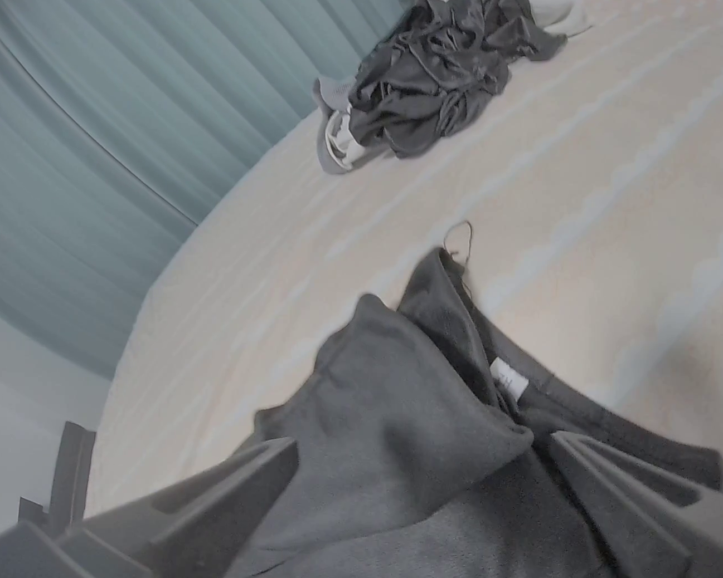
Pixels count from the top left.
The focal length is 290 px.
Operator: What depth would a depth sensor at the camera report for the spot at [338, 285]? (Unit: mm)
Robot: 251 mm.
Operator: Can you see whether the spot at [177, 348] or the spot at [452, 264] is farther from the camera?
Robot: The spot at [177, 348].
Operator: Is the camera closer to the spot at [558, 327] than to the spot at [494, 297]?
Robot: Yes.
